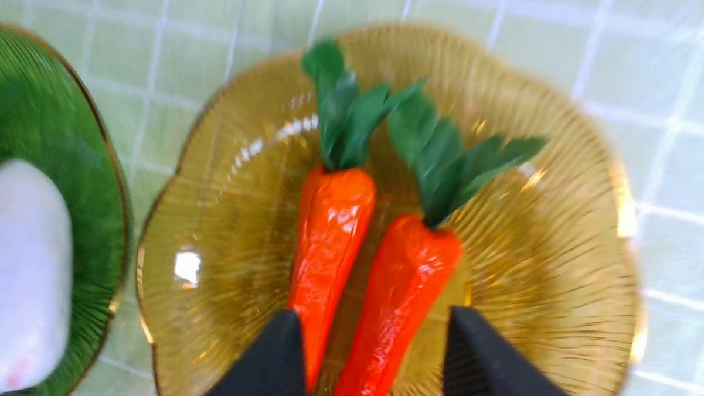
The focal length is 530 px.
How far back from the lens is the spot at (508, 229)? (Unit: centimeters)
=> About 26.9 centimetres
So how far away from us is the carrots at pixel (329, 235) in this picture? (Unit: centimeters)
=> About 25.6 centimetres
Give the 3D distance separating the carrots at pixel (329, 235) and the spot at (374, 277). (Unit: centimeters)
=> About 3.1 centimetres
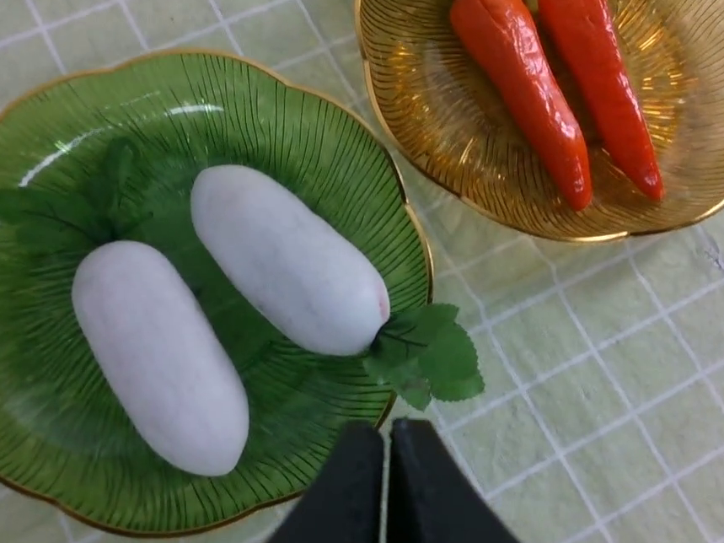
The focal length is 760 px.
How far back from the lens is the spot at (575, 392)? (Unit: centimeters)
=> About 41.7 centimetres
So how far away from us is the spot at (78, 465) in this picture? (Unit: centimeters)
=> About 37.1 centimetres
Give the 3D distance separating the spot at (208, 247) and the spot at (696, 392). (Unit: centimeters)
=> About 27.9 centimetres
